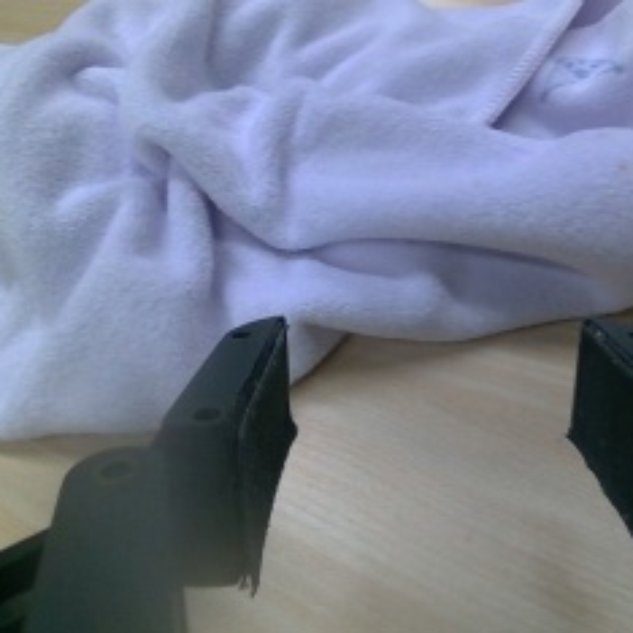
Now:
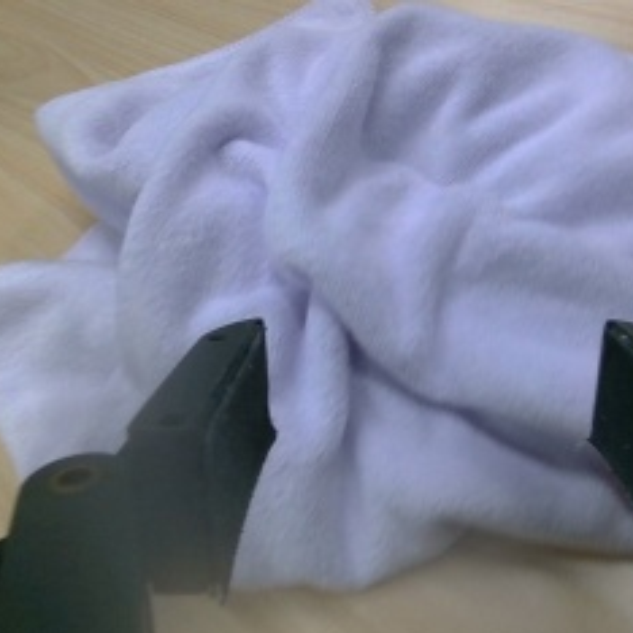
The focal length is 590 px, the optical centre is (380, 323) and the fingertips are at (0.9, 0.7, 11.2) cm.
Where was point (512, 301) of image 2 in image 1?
[343, 157]
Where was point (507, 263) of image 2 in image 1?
[333, 126]
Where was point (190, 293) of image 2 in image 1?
[56, 181]
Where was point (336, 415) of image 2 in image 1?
[202, 260]
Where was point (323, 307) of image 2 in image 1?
[180, 177]
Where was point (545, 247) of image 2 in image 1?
[361, 106]
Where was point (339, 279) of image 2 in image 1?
[190, 145]
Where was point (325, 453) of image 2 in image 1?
[194, 289]
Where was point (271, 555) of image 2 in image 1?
[155, 388]
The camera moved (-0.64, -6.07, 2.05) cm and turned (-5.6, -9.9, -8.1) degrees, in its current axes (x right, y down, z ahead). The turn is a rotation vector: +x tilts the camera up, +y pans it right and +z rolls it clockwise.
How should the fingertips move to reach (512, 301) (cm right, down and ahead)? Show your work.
Same point in image 1: (343, 157)
Lens distortion: small
With the camera's turn undone = (343, 157) rotated by (5.6, 9.9, 8.1) degrees = (475, 95)
Parallax in y = 95 - 301 = -206 px
Pixels from centre = 95 - 323 = -228 px
Depth = (focal length × move down - pixels from centre × move ahead) / parallax = (590 × (-6.07) - (-228) × 2.05) / (-206) = (-3581.3 - (-467.4)) / (-206) = -3113.9 / (-206) = 15.1 cm
Right of the camera = (x - centre x) × depth / focal length = (512 - 380) × 15.1 / 590 = 3.4 cm
Down from the camera = (y - centre y) × depth / focal length = (301 - 323) × 15.1 / 590 = -0.6 cm
From the fingertips = (right, down, depth) - fingertips = (3.4, -0.6, 15.1) - (0.9, 0.7, 11.2) = (2.5, -1.3, 3.9) cm
Between the fingers? no
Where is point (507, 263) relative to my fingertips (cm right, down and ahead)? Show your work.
Same point in image 1: (333, 126)
Lens distortion: small
With the camera's turn undone = (333, 126) rotated by (5.6, 9.9, 8.1) degrees = (469, 61)
Parallax in y = 61 - 263 = -202 px
Pixels from centre = 61 - 323 = -262 px
Depth = (focal length × move down - pixels from centre × move ahead) / parallax = (590 × (-6.07) - (-262) × 2.05) / (-202) = (-3581.3 - (-537.1)) / (-202) = -3044.2 / (-202) = 15.1 cm
Right of the camera = (x - centre x) × depth / focal length = (507 - 380) × 15.1 / 590 = 3.3 cm
Down from the camera = (y - centre y) × depth / focal length = (263 - 323) × 15.1 / 590 = -1.5 cm
From the fingertips = (right, down, depth) - fingertips = (3.3, -1.5, 15.1) - (0.9, 0.7, 11.2) = (2.4, -2.2, 3.9) cm
Between the fingers? no
